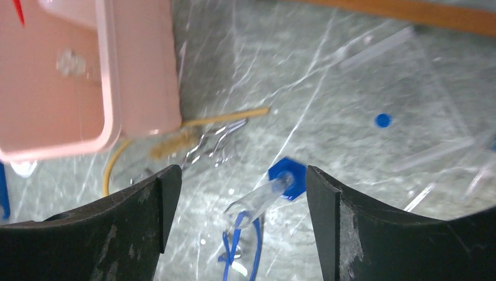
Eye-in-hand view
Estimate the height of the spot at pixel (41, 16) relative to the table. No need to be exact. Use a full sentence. Measured up from the table, the spot at pixel (41, 16) is at 92 mm.
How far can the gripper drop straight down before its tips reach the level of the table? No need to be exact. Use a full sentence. To bring its tips level with the table, the hand must descend 197 mm.
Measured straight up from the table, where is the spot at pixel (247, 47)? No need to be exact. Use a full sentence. Relative to the table, the height of the spot at pixel (247, 47) is 0 mm.
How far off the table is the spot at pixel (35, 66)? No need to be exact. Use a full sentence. Relative to the table, the height of the spot at pixel (35, 66) is 102 mm.
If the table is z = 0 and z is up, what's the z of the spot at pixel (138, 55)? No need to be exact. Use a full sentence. Relative to the table, the height of the spot at pixel (138, 55) is 103 mm.
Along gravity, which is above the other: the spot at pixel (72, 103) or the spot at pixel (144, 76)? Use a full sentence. Of the spot at pixel (72, 103) and the spot at pixel (144, 76), the spot at pixel (144, 76) is higher.
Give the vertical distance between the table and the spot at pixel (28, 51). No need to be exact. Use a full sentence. The spot at pixel (28, 51) is 110 mm above the table.
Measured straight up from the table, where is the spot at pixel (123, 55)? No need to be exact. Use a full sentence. The spot at pixel (123, 55) is 130 mm above the table.
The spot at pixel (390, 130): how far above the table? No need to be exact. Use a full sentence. The spot at pixel (390, 130) is 0 mm above the table.
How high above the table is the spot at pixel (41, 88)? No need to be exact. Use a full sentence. Measured up from the table, the spot at pixel (41, 88) is at 98 mm.
